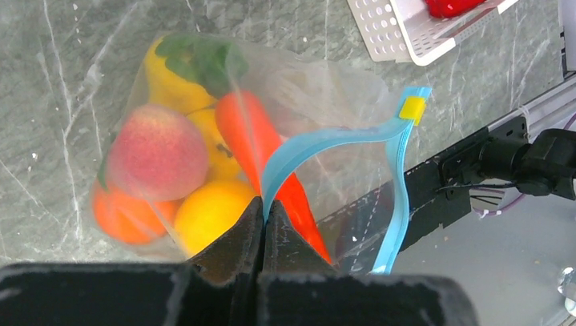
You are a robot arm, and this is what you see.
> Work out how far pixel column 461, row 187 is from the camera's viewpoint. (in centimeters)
about 55 cm
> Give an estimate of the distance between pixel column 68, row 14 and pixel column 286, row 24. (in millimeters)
about 220 mm
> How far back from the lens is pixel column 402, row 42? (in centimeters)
about 38 cm
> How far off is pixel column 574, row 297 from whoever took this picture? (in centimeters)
about 73 cm
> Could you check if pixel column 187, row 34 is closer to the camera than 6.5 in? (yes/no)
no
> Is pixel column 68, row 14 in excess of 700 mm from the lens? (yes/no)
no
